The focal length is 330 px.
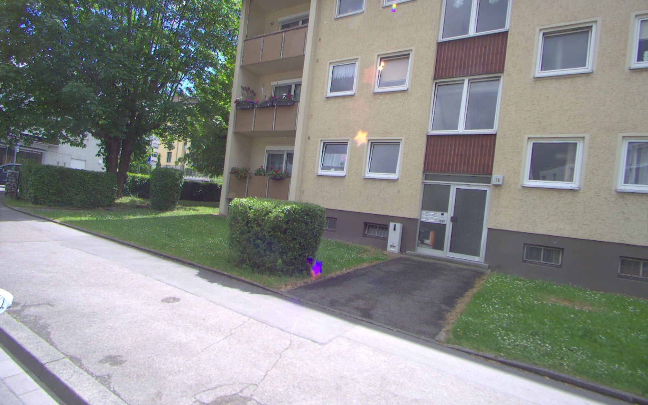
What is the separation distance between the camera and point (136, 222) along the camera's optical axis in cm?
1002

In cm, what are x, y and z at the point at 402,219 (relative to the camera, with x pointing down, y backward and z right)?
(24, -1043, 240)

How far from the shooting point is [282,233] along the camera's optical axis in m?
5.63

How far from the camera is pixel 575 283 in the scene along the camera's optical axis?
803cm

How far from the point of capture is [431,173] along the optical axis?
10.2 m

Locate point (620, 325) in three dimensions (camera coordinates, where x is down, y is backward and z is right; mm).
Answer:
(1590, -4808, 4265)

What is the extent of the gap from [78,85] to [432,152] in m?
11.9

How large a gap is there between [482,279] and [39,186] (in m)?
14.5

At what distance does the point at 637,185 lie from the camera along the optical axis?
300 inches

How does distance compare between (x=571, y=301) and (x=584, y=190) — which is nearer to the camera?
(x=571, y=301)

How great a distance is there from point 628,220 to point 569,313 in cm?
414

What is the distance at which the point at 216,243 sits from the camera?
8150 mm

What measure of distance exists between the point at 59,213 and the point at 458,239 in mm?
12327

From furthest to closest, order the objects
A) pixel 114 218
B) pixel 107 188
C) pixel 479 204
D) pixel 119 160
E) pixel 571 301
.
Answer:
1. pixel 119 160
2. pixel 107 188
3. pixel 114 218
4. pixel 479 204
5. pixel 571 301

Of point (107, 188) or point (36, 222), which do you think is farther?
point (107, 188)

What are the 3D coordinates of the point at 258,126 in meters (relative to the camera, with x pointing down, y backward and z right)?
(-3.34, -13.54, -2.71)

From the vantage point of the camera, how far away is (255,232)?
5.75 m

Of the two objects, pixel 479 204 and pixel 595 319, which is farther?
pixel 479 204

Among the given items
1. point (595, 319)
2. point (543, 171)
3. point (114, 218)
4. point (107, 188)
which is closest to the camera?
point (595, 319)

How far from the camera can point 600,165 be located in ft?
26.0

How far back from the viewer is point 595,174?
313 inches

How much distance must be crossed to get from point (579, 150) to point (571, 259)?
258 centimetres

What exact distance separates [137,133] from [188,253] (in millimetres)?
12341
